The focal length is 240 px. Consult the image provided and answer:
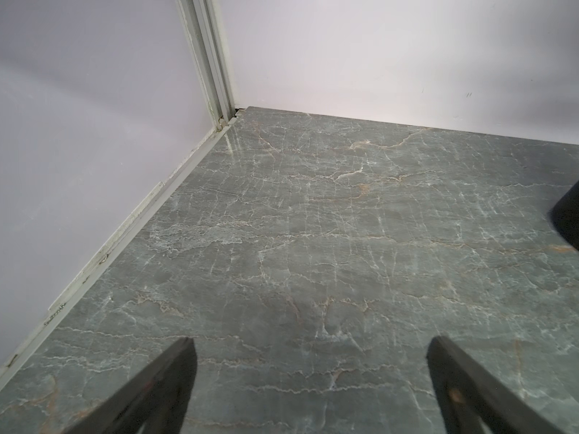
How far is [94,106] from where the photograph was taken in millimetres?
280

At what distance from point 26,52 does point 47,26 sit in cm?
3.2

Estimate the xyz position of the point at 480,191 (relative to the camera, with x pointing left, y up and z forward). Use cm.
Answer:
(-22.2, 2.8, 26.6)

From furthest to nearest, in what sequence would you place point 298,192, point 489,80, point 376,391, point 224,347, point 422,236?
point 489,80 > point 298,192 > point 422,236 > point 224,347 > point 376,391

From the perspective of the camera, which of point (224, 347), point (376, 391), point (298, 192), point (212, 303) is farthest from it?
point (298, 192)

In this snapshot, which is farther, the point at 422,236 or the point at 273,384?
the point at 422,236

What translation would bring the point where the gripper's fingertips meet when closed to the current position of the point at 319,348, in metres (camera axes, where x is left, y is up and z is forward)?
(-0.016, -0.042, 0.084)

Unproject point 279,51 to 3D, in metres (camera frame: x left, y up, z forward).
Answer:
(0.014, 0.235, 0.368)

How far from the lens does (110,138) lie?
0.976 feet

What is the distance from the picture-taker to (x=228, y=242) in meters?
0.249

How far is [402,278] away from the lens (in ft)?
0.684

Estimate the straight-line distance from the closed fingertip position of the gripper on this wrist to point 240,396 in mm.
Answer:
103

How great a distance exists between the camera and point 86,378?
184 mm

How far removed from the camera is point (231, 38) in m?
0.372

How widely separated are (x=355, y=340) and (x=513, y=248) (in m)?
0.177

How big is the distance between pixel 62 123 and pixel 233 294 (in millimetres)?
233

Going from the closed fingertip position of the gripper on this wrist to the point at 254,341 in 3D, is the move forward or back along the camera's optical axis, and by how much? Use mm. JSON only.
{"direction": "forward", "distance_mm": 93}

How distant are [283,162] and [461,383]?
29.1cm

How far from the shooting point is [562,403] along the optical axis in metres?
0.144

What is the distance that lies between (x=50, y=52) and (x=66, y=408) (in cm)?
28.1

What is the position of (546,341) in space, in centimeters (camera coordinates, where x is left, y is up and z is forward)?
(-19.0, -8.6, 16.6)

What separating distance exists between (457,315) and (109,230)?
14.66 inches

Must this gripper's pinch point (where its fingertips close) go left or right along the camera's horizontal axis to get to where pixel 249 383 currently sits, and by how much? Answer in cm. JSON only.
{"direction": "left", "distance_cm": 3.4}

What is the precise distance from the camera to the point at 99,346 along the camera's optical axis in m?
0.197

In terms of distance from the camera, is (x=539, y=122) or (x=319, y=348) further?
(x=539, y=122)

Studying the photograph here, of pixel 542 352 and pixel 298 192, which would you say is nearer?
pixel 542 352

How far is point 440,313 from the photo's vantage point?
0.187 m
